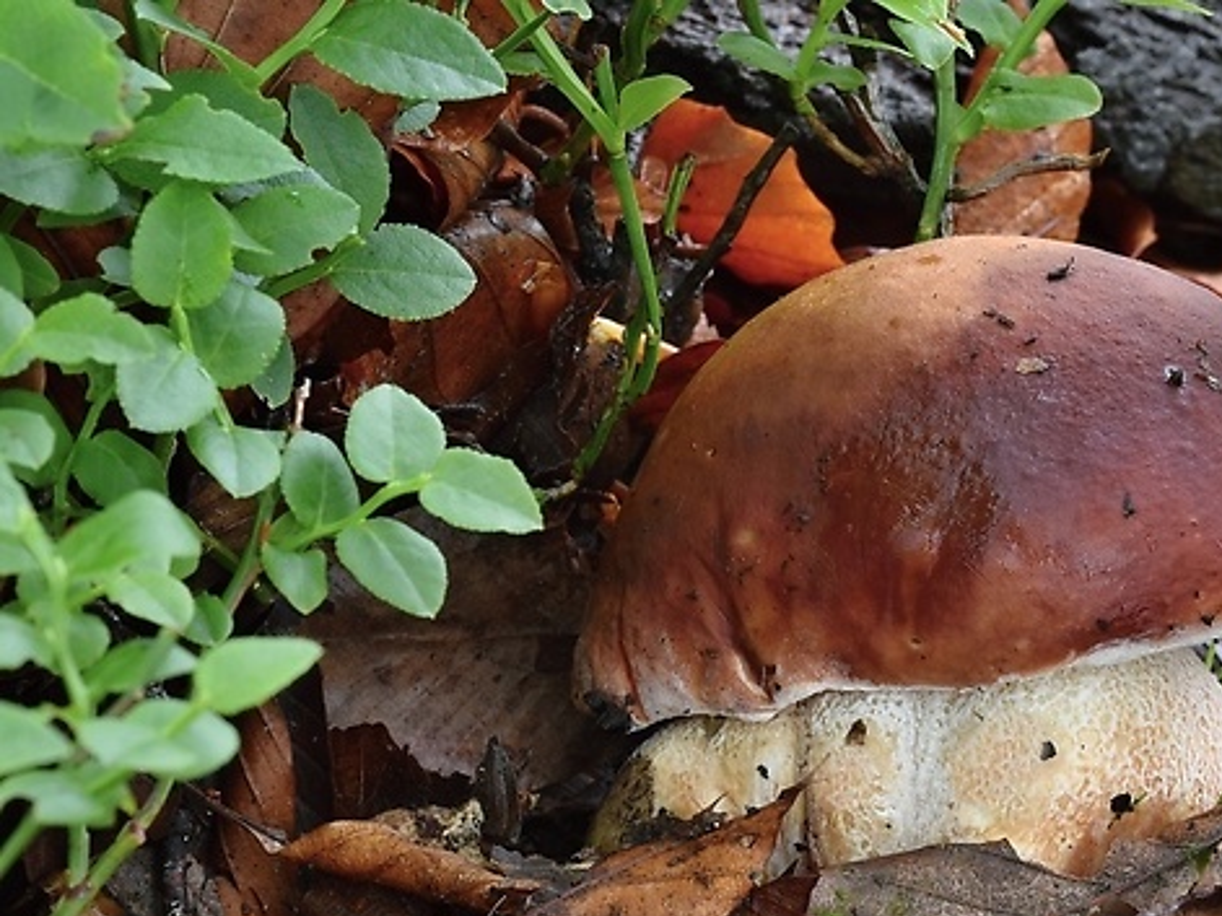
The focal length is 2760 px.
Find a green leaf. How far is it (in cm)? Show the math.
Pixel: (206, 146)
Edges: (118, 144), (299, 162)
Size in the image = √((299 − 118)² + (162 − 144)²) = 182 px
True size ≈ 2.0 cm
Depth = focal length × true size / size in the image = 2760 × 2.0 / 182 = 30.3 cm
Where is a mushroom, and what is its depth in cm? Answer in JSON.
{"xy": [966, 556], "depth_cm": 36.8}
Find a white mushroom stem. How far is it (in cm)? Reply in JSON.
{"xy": [966, 764], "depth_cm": 39.9}
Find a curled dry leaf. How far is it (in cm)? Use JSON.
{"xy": [639, 912], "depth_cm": 38.2}
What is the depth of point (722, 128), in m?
0.53
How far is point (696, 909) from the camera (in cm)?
38.2
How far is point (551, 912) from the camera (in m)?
0.38
